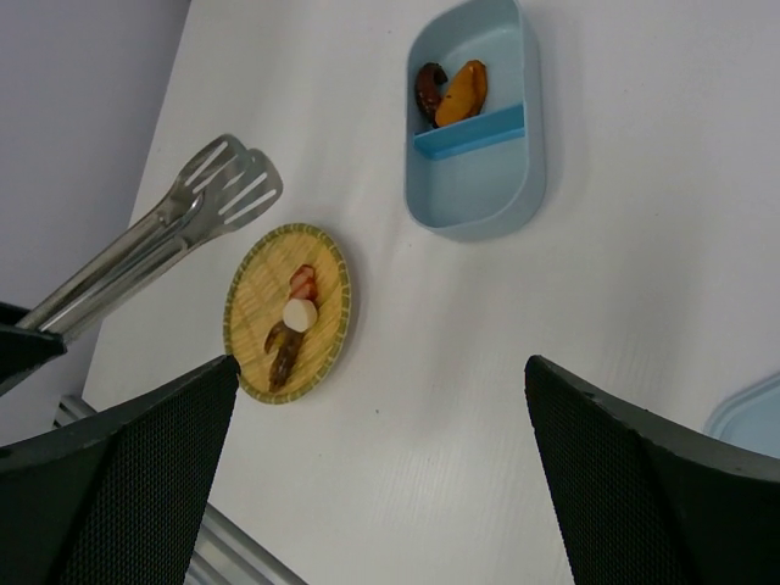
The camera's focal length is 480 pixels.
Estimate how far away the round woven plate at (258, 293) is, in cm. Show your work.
True size ≈ 17.4 cm
Edges: (265, 401), (308, 226)
Apparent size = √((308 − 265)² + (401 − 226)²) = 180 px
Distance = focal length × true size / apparent size = 480 × 17.4 / 180 = 46.4 cm
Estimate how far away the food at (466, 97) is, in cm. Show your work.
True size ≈ 3.1 cm
Edges: (448, 87), (481, 106)
Apparent size = √((481 − 448)² + (106 − 87)²) = 38 px
Distance = focal length × true size / apparent size = 480 × 3.1 / 38 = 39.2 cm
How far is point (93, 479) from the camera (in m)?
0.076
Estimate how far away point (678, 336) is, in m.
0.287
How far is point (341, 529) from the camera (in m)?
0.405
